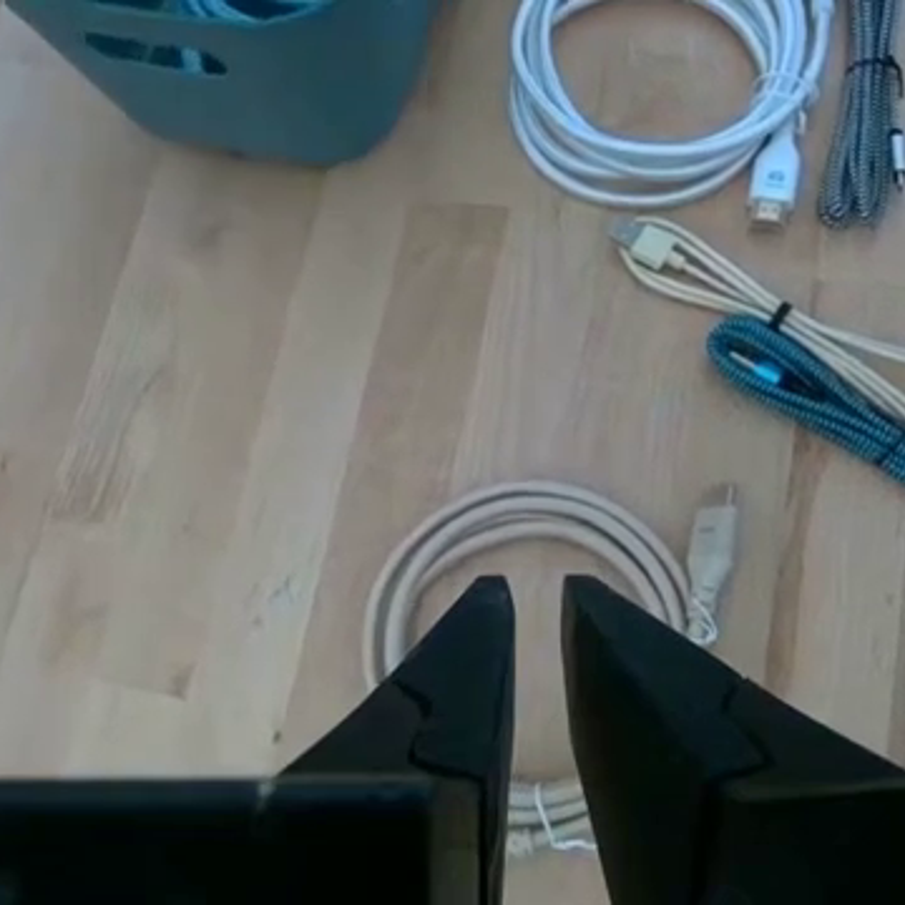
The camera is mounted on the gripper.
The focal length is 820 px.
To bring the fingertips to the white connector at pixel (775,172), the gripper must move thirteen centimetres right, five centimetres up and twenty-eight centimetres forward.
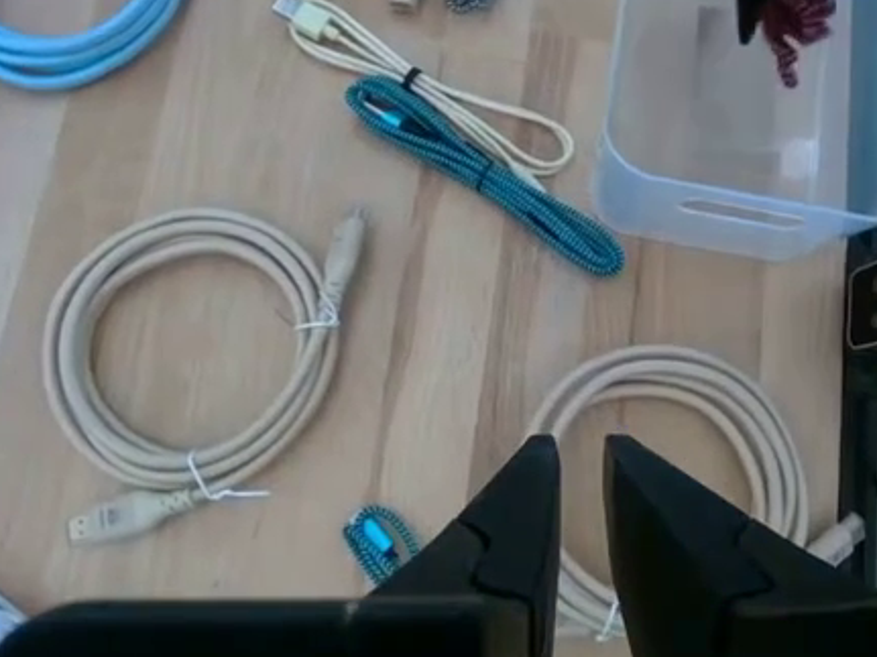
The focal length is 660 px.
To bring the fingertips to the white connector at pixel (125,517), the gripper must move nineteen centimetres left, twelve centimetres down and fifteen centimetres forward.
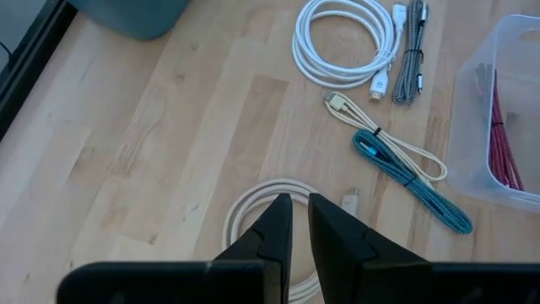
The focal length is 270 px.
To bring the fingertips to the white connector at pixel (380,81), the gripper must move thirteen centimetres right, two centimetres up and twenty-seven centimetres forward.
